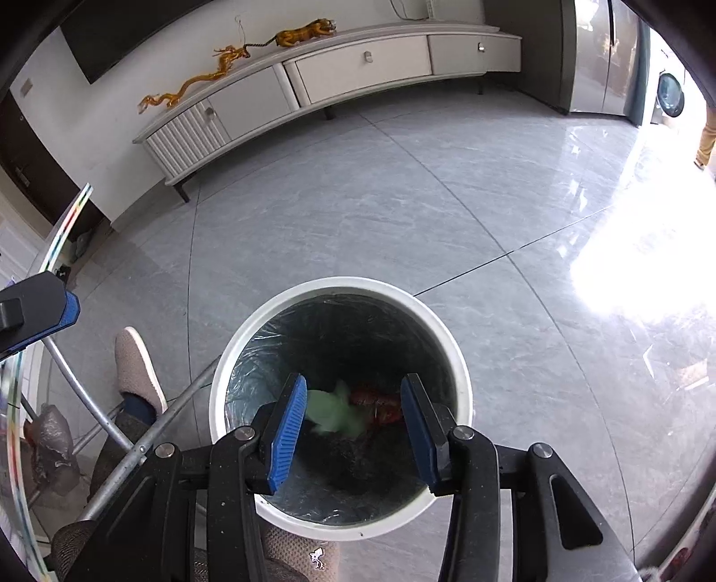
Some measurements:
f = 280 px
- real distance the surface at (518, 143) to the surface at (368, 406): 39.1 inches
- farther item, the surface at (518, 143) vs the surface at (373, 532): the surface at (518, 143)
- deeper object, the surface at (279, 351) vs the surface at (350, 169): the surface at (350, 169)
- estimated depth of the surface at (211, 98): 26.3 inches
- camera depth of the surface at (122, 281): 34.5 inches
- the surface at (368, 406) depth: 14.5 inches
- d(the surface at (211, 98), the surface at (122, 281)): 32.6 inches
